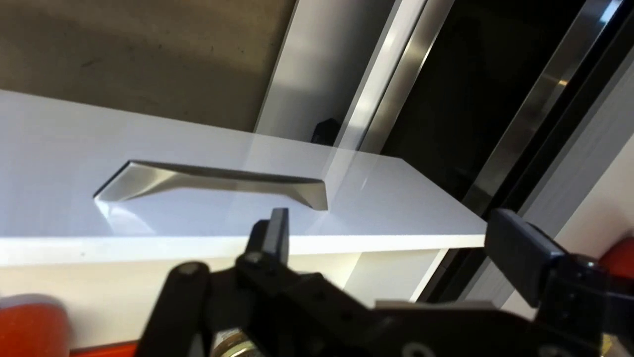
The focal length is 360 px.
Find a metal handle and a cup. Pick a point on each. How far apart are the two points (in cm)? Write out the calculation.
Metal handle: at (213, 181), depth: about 26.4 cm
Cup: at (29, 330), depth: about 32.8 cm
Offset in the image plane: about 22.8 cm
Depth offset = 32.8 - 26.4 = 6.4 cm
Straight-line distance = sqrt(offset in the image plane^2 + depth offset^2) = sqrt(22.8^2 + 6.4^2) = 23.7 cm
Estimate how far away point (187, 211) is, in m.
0.244
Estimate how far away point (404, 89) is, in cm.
66.8
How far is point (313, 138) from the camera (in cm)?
114.1
